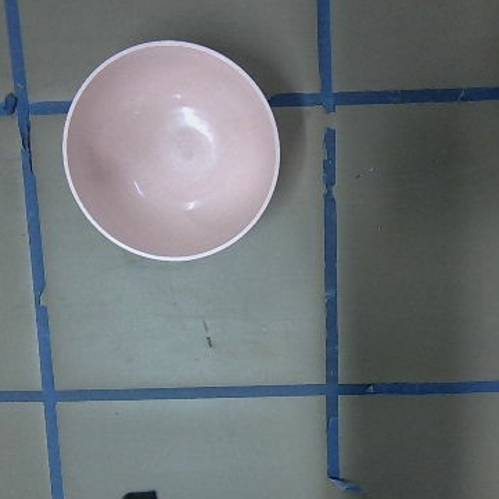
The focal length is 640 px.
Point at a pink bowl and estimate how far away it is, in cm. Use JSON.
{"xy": [169, 129], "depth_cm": 49.5}
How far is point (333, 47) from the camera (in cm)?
48.9
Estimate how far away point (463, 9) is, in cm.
48.3
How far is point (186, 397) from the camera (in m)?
0.54
